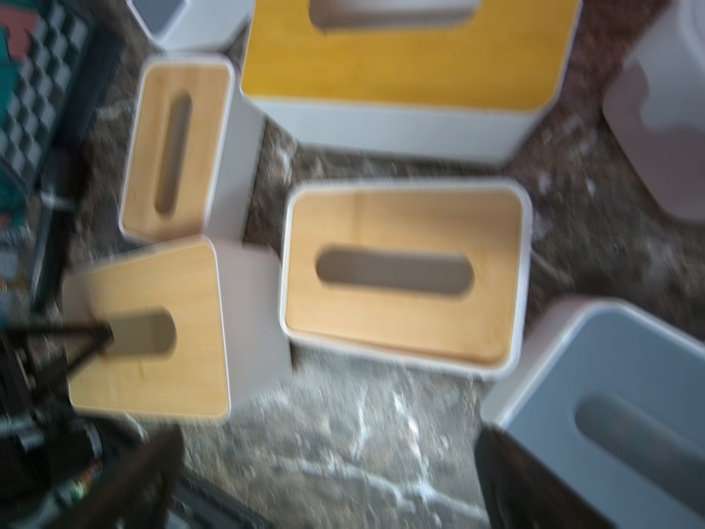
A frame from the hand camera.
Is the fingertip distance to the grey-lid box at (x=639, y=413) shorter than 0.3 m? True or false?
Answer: True
